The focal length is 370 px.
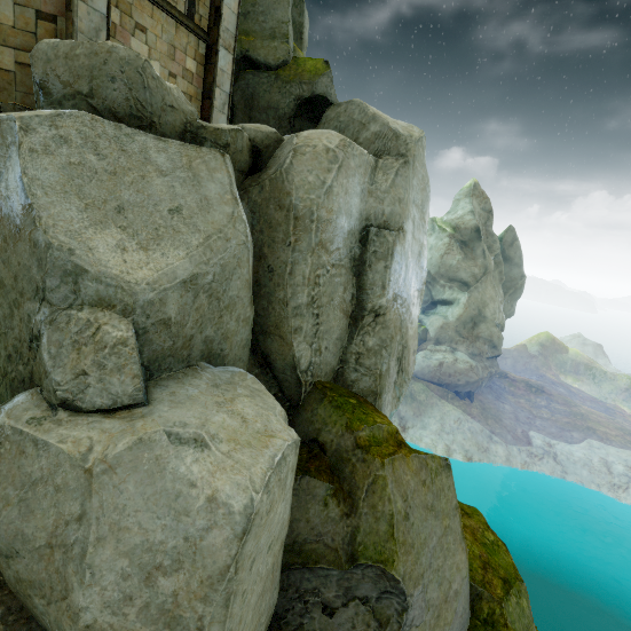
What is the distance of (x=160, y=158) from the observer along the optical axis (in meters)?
6.78

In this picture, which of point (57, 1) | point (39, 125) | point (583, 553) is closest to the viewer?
point (39, 125)

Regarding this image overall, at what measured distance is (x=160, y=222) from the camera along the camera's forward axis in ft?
21.2

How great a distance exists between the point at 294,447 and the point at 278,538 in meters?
1.77

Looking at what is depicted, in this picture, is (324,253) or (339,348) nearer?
(324,253)

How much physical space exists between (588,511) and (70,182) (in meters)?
50.2

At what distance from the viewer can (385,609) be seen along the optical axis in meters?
7.87

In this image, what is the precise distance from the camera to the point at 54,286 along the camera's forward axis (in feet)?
17.3

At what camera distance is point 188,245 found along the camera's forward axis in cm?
654

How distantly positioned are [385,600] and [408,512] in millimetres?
1844

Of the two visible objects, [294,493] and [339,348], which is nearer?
[294,493]

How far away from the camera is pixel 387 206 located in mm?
11291

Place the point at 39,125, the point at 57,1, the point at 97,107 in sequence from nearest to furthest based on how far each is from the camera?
the point at 39,125 < the point at 97,107 < the point at 57,1

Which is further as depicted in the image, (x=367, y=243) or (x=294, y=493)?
(x=367, y=243)

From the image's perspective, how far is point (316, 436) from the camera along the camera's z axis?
9.06 metres

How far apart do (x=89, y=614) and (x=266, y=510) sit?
2298mm

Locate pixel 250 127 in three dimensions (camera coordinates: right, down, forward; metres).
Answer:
(-1.73, -4.90, 9.58)

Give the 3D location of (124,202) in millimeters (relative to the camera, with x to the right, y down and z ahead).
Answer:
(-3321, -1962, 6223)

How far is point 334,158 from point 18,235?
6.63 m

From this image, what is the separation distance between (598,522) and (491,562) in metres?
36.1

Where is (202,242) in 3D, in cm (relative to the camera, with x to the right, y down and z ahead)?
(-211, -136, 670)

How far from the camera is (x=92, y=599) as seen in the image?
13.6 feet

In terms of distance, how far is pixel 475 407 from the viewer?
4704 centimetres
